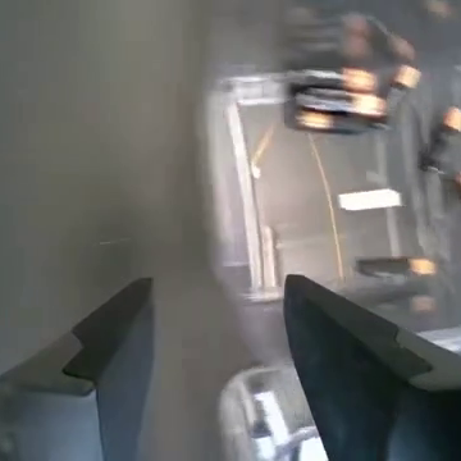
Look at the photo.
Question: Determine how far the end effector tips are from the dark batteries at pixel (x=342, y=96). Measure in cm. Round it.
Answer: The fingertips are 22 cm from the dark batteries at pixel (x=342, y=96).

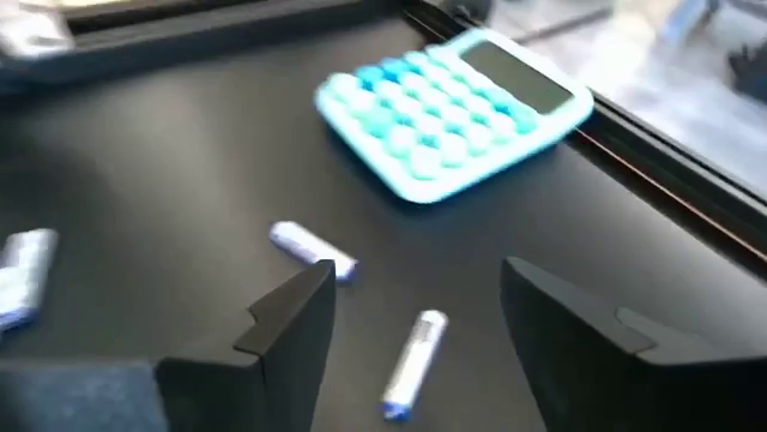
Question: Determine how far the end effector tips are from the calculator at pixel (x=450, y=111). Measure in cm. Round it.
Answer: The fingertips are 16 cm from the calculator at pixel (x=450, y=111).

